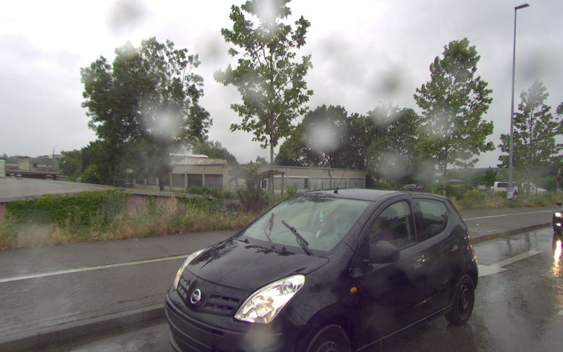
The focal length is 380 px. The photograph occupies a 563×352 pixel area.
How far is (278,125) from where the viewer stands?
13.4 m

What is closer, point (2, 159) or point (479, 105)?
point (479, 105)

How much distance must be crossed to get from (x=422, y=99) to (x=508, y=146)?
41.7ft

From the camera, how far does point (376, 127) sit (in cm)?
6727

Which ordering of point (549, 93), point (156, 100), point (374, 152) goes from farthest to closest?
point (374, 152), point (156, 100), point (549, 93)

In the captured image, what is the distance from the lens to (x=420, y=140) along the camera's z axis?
2017cm

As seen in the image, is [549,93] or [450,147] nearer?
[450,147]

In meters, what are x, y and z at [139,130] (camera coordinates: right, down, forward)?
(-12.40, -3.80, 32.26)

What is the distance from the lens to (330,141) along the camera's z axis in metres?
77.4

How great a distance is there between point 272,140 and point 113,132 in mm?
23118

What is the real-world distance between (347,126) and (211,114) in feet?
126

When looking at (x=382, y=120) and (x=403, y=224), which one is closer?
(x=403, y=224)

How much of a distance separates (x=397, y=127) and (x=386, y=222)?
6331 centimetres

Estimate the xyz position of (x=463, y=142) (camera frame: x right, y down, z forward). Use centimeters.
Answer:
(894, -157, 1906)

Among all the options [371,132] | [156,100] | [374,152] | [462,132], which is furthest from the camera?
[371,132]

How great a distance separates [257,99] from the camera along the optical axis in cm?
1144

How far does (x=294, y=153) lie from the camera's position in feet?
252

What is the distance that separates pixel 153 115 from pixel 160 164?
4.45 meters

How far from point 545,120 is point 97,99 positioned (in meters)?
33.8

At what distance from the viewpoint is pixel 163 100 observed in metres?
37.5

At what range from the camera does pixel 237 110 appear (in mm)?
13759

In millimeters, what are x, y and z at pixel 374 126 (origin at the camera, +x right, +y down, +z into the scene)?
(15772, -8179, 65393)

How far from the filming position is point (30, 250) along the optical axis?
6.31 metres
